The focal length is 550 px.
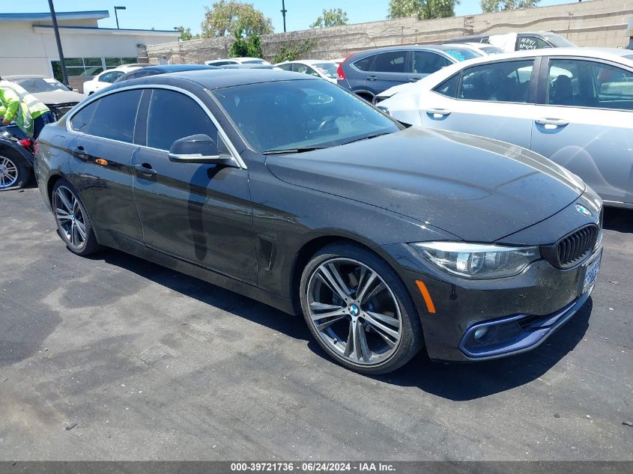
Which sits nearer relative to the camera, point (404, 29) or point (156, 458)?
point (156, 458)

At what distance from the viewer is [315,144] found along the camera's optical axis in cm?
375

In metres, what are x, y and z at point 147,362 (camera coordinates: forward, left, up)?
(3.50, 1.07, -0.79)

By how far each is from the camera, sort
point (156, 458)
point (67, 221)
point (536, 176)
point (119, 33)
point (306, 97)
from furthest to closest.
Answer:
point (119, 33) → point (67, 221) → point (306, 97) → point (536, 176) → point (156, 458)

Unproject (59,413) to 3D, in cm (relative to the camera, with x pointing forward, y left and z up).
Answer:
(303, 140, -97)

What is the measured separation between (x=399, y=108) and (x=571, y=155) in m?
2.11

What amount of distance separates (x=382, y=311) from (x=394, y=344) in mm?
191

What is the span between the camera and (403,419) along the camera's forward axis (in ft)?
9.29

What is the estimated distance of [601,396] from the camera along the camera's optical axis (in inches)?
115

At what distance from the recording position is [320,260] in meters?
3.17

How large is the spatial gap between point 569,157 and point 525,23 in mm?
25147

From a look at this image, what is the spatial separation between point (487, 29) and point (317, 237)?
2861cm

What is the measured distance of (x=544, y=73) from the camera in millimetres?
5523

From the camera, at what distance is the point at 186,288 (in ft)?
15.1

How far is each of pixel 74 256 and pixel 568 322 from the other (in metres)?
4.45

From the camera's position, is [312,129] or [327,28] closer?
[312,129]

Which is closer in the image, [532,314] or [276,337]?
[532,314]

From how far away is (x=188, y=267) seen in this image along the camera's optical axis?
4059 mm

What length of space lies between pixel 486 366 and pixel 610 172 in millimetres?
2857

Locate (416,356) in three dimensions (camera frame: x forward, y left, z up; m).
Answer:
(3.42, -0.61, -0.73)

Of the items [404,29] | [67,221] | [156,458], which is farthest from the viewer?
[404,29]

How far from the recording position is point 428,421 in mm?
2809

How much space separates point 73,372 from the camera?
3.43m
